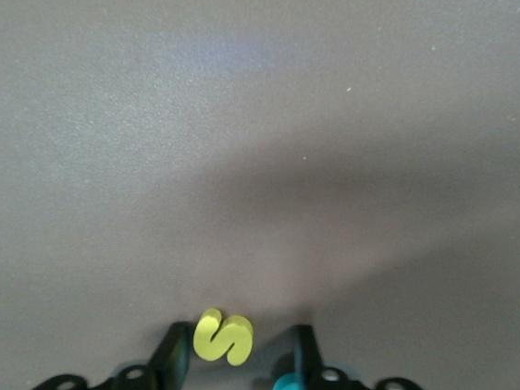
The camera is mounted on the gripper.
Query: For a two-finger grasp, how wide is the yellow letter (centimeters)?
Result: 2.5 cm
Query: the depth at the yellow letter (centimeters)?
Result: 15.2 cm
